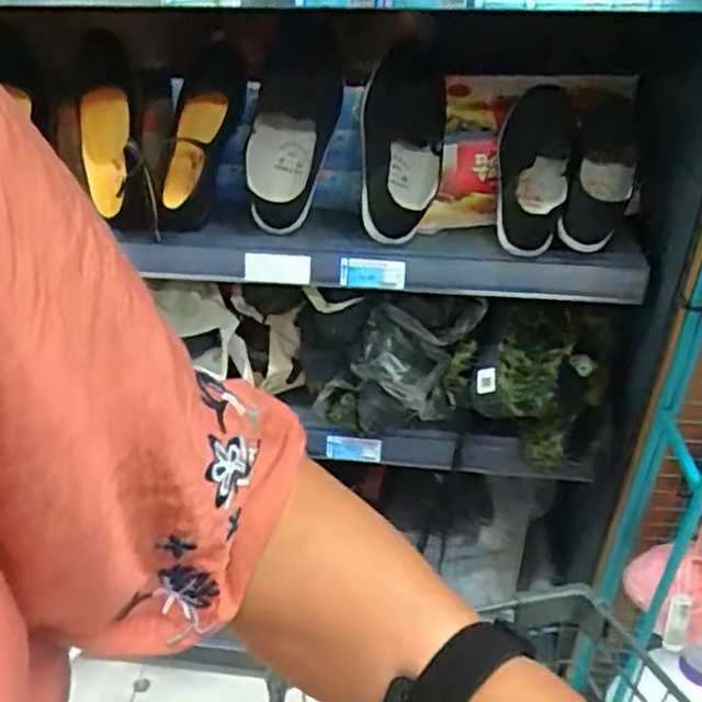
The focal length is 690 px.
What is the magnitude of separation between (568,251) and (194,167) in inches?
19.24

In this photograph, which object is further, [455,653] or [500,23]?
[500,23]

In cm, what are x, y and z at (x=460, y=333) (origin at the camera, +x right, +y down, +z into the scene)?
(15.4, -2.4, 98.1)

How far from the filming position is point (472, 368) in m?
0.958

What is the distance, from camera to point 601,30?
28.45 inches

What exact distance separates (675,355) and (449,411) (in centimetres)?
32.8

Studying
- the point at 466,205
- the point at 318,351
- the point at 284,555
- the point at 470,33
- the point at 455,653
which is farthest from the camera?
the point at 318,351

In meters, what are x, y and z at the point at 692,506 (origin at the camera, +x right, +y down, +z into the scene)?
(0.364, 0.165, 0.738)

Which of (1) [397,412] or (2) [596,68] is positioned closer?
(2) [596,68]

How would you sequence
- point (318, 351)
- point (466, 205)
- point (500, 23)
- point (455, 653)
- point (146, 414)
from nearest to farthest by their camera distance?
point (146, 414) → point (455, 653) → point (500, 23) → point (466, 205) → point (318, 351)

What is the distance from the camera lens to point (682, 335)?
2.582 ft

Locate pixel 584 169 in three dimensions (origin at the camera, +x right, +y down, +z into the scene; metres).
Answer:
(0.281, -0.219, 0.836)

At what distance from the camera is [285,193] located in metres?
0.866

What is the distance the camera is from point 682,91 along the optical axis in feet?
2.685

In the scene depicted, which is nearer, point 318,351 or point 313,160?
point 313,160

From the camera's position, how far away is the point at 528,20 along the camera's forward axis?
0.733 m

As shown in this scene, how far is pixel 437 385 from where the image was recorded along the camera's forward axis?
3.270 feet

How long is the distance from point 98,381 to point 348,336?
0.854 meters

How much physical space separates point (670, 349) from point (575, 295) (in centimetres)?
12.5

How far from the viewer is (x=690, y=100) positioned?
32.30 inches

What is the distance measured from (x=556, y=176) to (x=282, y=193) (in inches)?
13.48

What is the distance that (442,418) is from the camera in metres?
1.032

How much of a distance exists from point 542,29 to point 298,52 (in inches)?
17.04
